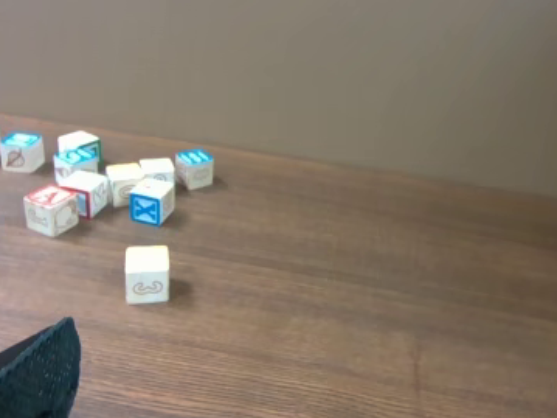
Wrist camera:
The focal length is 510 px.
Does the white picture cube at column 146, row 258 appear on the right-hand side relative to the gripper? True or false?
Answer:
False
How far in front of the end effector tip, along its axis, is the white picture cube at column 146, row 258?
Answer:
Approximately 23.3 centimetres.
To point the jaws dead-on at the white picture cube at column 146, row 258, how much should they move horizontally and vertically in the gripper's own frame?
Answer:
Left: 13.0 centimetres, down: 14.3 centimetres.
